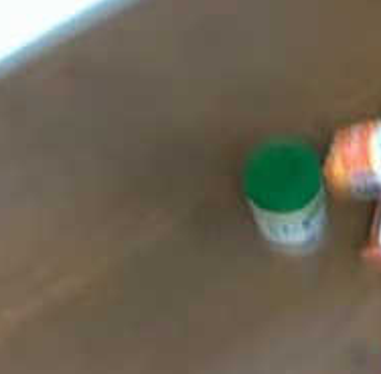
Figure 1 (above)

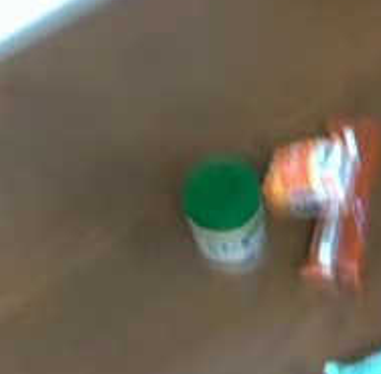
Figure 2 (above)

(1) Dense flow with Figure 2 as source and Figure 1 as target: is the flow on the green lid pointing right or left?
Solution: Right
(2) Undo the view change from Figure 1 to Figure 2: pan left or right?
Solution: Left
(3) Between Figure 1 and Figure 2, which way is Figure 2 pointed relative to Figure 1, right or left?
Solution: Right
